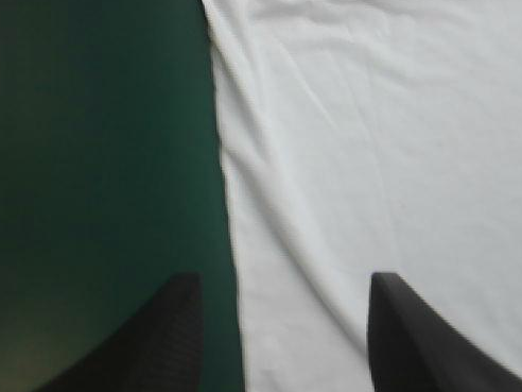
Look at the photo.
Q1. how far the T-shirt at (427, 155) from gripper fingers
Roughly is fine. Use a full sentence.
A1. The gap between the jaw tips and the T-shirt at (427, 155) is about 28 cm.

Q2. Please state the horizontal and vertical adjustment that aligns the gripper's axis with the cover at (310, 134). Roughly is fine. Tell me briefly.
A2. Move 2 cm right and 3 cm down.

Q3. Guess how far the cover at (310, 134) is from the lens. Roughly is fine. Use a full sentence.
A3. The distance between the lens and the cover at (310, 134) is 37 cm.

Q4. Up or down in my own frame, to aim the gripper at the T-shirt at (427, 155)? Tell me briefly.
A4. You'd move down.

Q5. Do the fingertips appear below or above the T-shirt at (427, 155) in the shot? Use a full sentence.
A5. In the shot, the fingertips are below the T-shirt at (427, 155).

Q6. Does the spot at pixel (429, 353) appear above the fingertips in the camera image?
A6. No.

